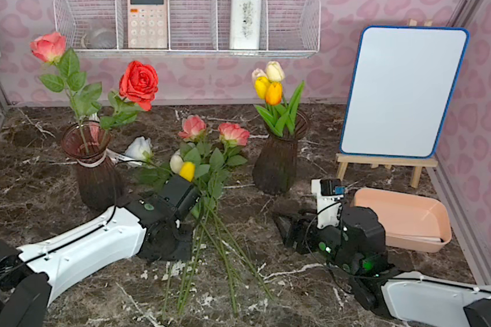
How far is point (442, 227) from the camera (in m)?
0.960
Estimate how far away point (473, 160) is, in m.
1.049
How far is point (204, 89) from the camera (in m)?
1.241
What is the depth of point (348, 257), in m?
0.744
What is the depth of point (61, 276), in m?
0.483
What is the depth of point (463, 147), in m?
1.088
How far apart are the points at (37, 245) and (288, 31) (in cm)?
77.3
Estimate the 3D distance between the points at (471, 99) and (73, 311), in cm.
103.6
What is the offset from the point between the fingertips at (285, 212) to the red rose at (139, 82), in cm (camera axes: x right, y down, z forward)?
-28.7, -24.9, -16.1
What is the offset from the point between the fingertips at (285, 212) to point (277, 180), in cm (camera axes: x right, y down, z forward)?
0.3, -5.7, 9.7
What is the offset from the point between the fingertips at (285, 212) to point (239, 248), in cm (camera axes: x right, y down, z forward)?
-9.2, 8.7, 4.9
